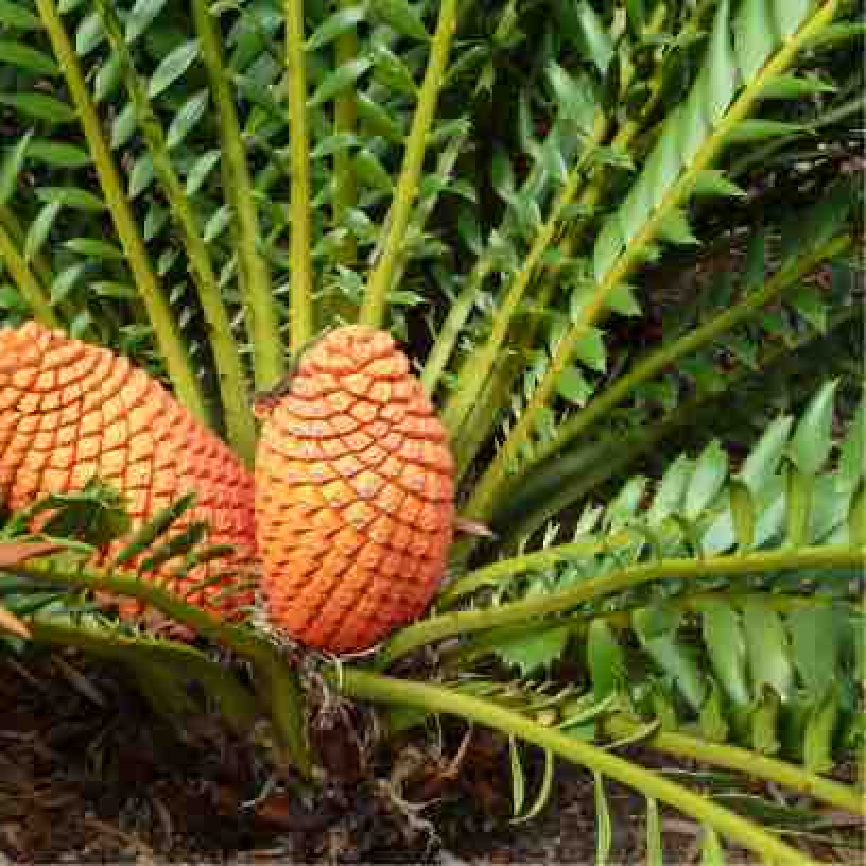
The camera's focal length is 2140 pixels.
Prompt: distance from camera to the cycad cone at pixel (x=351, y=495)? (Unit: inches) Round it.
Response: The estimated depth of the cycad cone at pixel (x=351, y=495) from the camera is 84 inches.

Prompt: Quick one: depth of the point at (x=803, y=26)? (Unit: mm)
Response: Measured from the camera, the point at (x=803, y=26) is 2217 millimetres away.

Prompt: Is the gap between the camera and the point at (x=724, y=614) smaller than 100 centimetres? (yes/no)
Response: no

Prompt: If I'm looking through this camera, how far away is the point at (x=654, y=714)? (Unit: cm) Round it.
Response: In this image, the depth of the point at (x=654, y=714) is roughly 207 centimetres.

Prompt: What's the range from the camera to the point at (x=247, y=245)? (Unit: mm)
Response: Measured from the camera, the point at (x=247, y=245) is 2463 millimetres away.

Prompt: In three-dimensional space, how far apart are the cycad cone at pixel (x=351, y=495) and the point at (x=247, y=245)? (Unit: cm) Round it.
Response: In the real scene, the cycad cone at pixel (x=351, y=495) and the point at (x=247, y=245) are separated by 45 centimetres, point to point.

